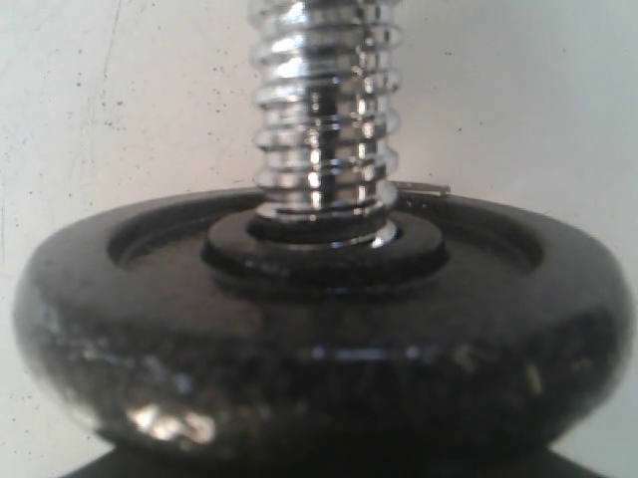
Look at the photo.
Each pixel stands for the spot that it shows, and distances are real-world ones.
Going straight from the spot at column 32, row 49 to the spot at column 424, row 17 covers 11 cm.
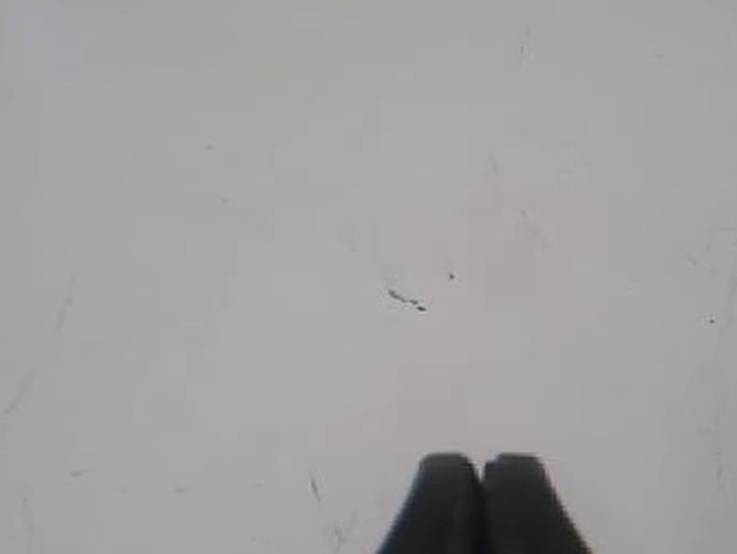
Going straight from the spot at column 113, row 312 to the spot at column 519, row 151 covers 14 cm.
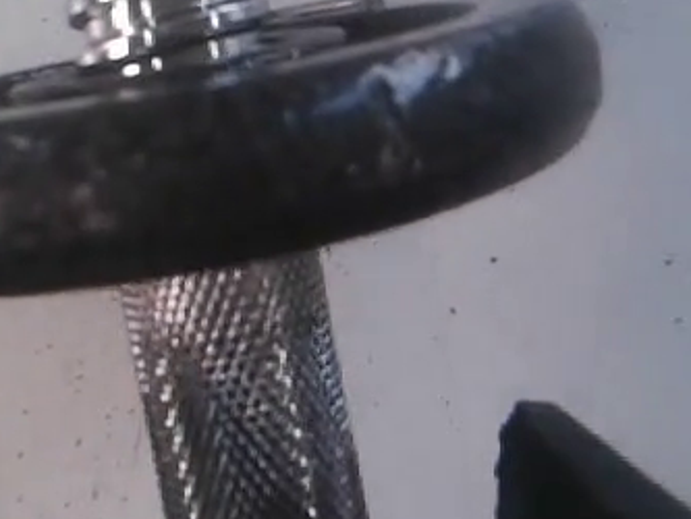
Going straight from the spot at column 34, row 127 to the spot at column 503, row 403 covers 11 cm.
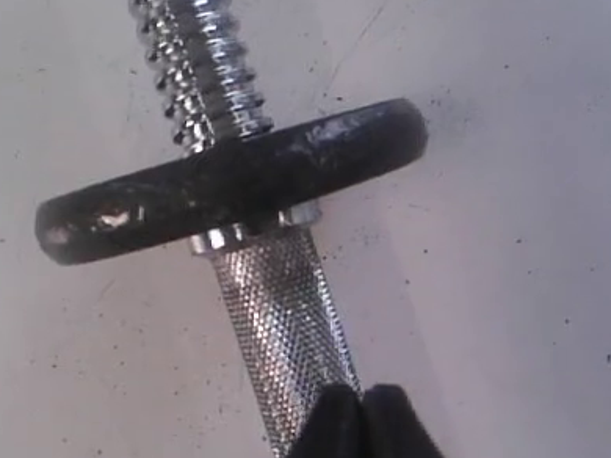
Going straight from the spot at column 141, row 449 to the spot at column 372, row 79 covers 13 cm.
